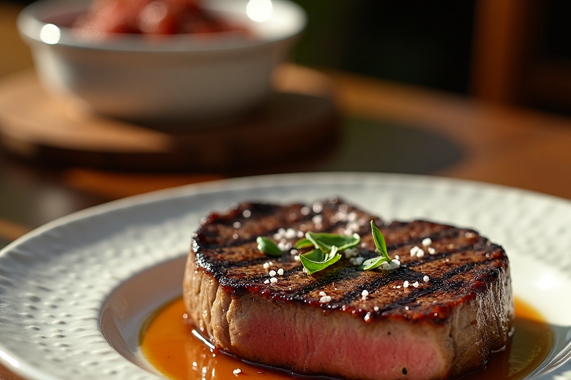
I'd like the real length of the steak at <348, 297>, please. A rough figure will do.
About 5 inches.
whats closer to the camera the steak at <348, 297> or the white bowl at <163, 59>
The steak.
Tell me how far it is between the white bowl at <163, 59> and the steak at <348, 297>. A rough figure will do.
About 11 inches.
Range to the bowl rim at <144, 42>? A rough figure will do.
About 29 inches.
